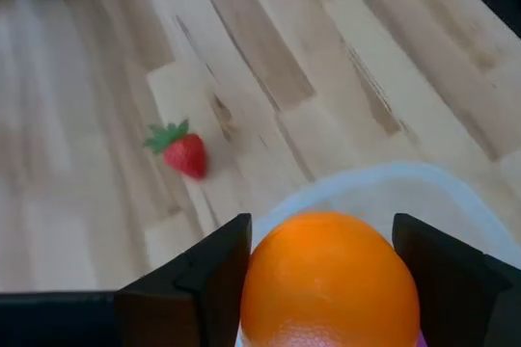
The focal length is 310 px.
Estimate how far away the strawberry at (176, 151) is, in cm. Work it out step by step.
Actual size: about 3.1 cm
Endpoints: (167, 163), (191, 133)
Size in the image = sqrt((191 - 167)^2 + (163 - 133)^2) = 38 px
Distance from the camera = focal length * actual size / size in the image = 310 * 3.1 / 38 = 25.3 cm
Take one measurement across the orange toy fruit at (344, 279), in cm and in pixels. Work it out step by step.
Actual size: about 4.5 cm
Endpoints: (245, 279), (412, 279)
Size in the image = 412 - 245 = 167 px
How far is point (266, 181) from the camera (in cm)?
25.5
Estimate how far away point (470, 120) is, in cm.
25.8
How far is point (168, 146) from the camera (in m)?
0.28
